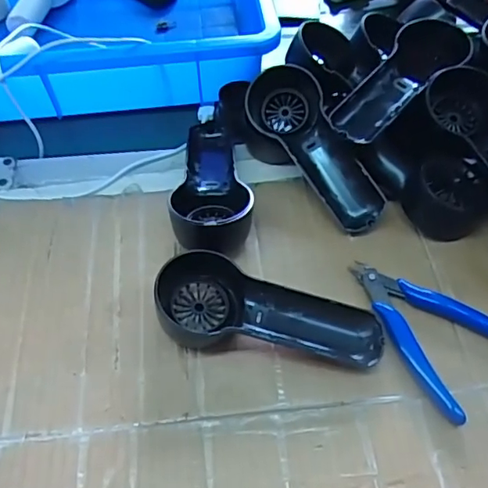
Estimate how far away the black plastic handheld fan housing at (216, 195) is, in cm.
42.2
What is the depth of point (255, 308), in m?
0.330
